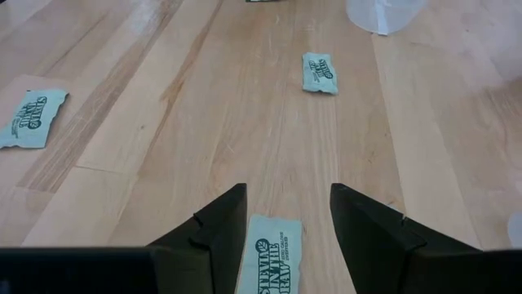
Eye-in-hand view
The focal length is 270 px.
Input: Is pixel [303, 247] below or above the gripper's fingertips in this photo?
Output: In the photo, pixel [303, 247] is below the gripper's fingertips.
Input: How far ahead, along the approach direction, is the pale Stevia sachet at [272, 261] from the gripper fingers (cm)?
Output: Estimated 3.3 centimetres.
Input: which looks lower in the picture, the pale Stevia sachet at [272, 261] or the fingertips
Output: The pale Stevia sachet at [272, 261] is lower in the picture.
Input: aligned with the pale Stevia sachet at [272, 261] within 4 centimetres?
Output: No
